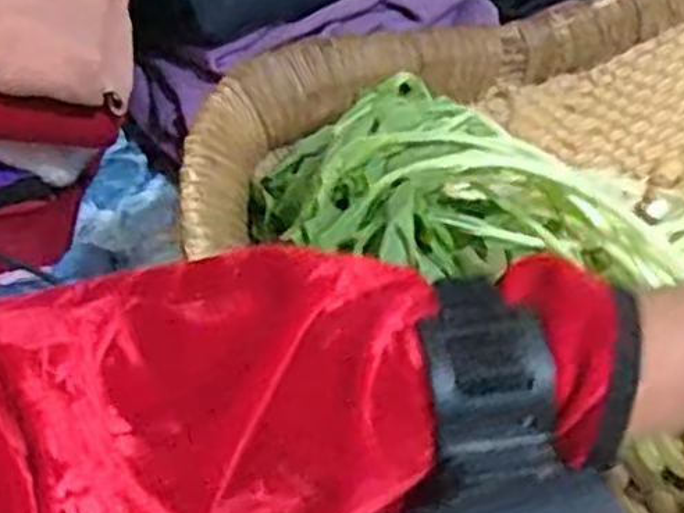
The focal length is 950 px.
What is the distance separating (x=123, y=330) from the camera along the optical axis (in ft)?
0.928

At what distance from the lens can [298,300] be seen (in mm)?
287

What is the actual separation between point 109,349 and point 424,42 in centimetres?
28.7

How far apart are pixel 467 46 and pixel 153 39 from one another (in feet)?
0.920

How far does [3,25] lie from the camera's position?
1.830 feet

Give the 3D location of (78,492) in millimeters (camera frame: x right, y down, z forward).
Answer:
(-68, 61, 238)

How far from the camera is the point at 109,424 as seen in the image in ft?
0.875

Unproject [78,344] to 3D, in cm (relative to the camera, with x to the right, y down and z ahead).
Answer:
(-7.5, 2.5, 26.4)

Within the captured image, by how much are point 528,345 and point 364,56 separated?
232 millimetres

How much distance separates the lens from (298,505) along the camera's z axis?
28.9 centimetres

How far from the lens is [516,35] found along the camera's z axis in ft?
1.741

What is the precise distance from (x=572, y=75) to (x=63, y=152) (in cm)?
33.3

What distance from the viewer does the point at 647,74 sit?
0.591m

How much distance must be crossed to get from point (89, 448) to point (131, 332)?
0.045m

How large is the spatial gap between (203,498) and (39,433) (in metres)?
0.052

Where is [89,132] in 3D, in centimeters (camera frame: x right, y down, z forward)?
(-16.8, -8.2, 61.5)

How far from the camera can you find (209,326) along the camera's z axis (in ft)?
0.948

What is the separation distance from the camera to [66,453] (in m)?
0.241
